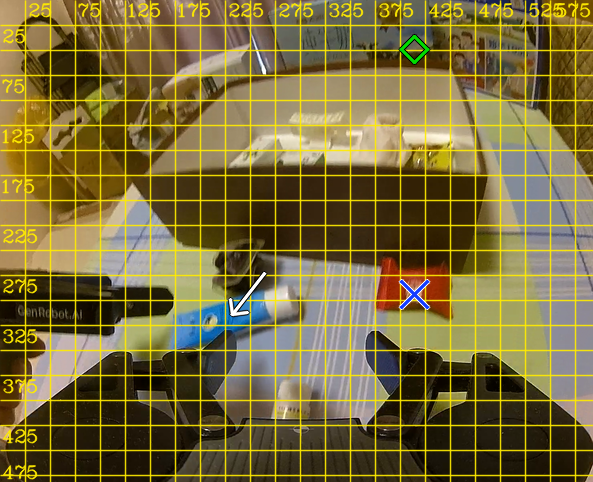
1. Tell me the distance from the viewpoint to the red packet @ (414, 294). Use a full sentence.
The z-distance from the camera to the red packet @ (414, 294) is 22.9 centimetres.
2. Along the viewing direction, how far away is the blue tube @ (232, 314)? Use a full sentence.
The blue tube @ (232, 314) appears at a camera distance of 27.0 centimetres.
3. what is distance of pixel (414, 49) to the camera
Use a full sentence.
In this image, the depth of pixel (414, 49) is roughly 42.4 centimetres.
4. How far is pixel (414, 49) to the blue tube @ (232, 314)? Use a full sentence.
The real-world distance between pixel (414, 49) and the blue tube @ (232, 314) is approximately 51.5 centimetres.
